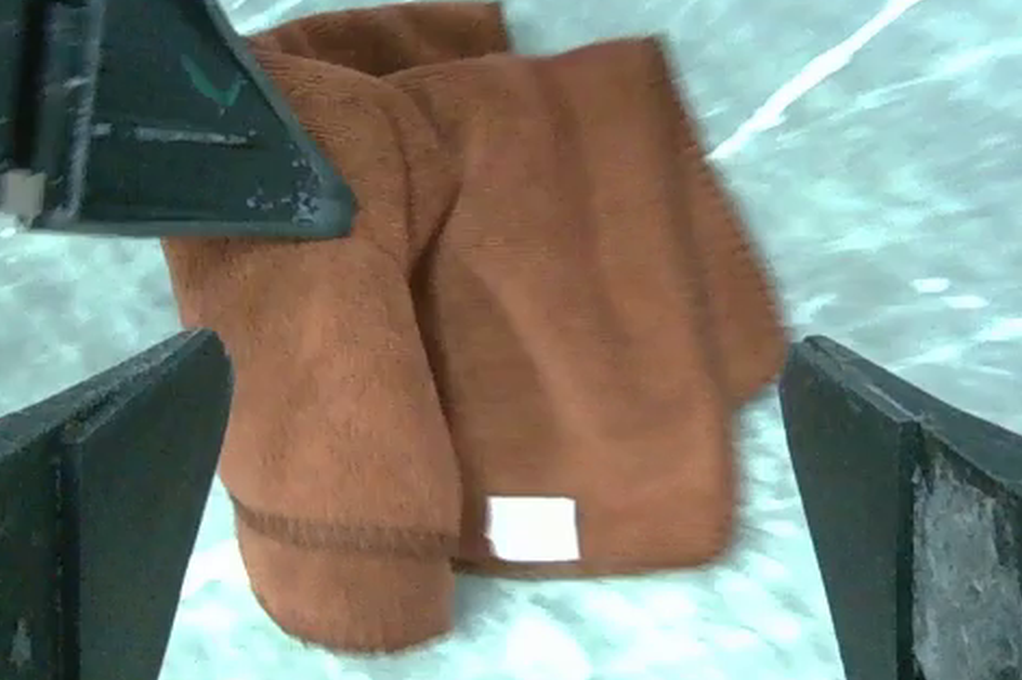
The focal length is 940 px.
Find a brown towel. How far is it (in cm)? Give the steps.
Position in the image: (514, 347)
Opposite edges: (392, 8), (548, 574)
Size in pixels = sqrt((548 - 392)**2 + (574 - 8)**2) = 587 px
True size ~ 18.2 cm
Distance = focal length * true size / size in pixels = 940 * 18.2 / 587 = 29.1 cm
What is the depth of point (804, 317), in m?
0.274
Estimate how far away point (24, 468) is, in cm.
9.1
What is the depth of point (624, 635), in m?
0.277
